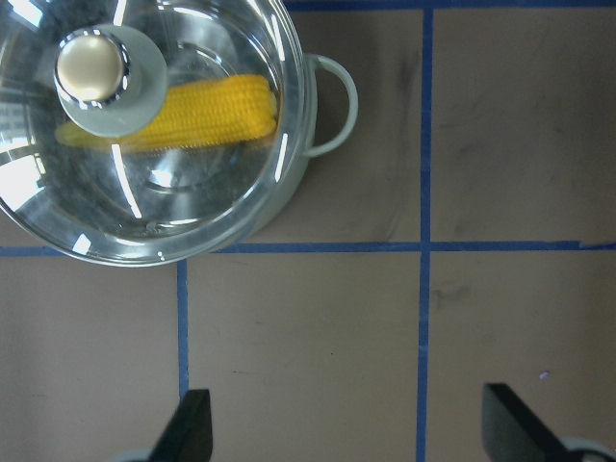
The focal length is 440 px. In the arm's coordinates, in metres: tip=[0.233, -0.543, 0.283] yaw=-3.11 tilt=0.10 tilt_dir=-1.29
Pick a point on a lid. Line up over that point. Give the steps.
Lid: at (138, 163)
Spot straight below the gripper: (331, 291)
Error right in the image ~ -0.166 m
Error up in the image ~ 0.122 m
Image right, in the arm's axes = (cos(yaw), sin(yaw)) = (cos(-3.11), sin(-3.11)) = (-1.000, -0.032)
Image up, in the arm's axes = (-sin(yaw), cos(yaw)) = (0.032, -1.000)
Move = error right * image right + error up * image up = -0.166 * (-1.000, -0.032) + 0.122 * (0.032, -1.000) = (0.170, -0.117) m
Goal = tip + move = (0.233, -0.543) + (0.170, -0.117) = (0.403, -0.660) m
Distance to move = sqrt(0.170**2 + (-0.117)**2) = 0.206 m
Already lined up (within 0.02 m)? 0.206 >= 0.02, so no
